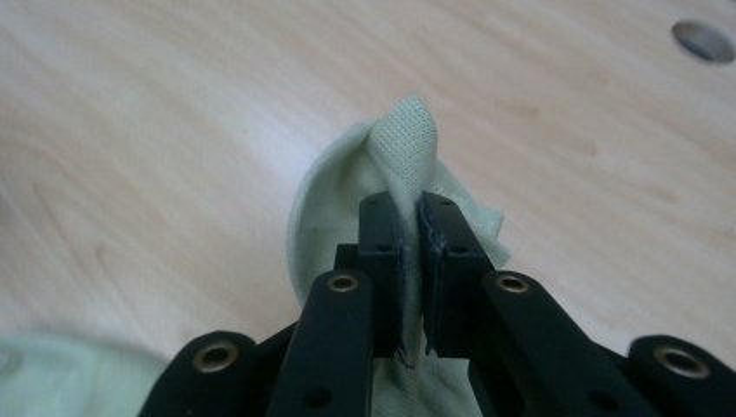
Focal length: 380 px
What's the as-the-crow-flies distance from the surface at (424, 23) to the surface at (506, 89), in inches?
3.0
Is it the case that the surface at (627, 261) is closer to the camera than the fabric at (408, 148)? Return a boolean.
false
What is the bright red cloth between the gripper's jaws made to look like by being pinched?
The cloth between the jaws is not bright red but pale green, and it is pinched into an upright fold.
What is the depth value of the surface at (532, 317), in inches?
2.5
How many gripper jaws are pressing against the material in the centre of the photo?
Two gripper jaws are pressing against the material.
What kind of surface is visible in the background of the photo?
A light wood-grain surface
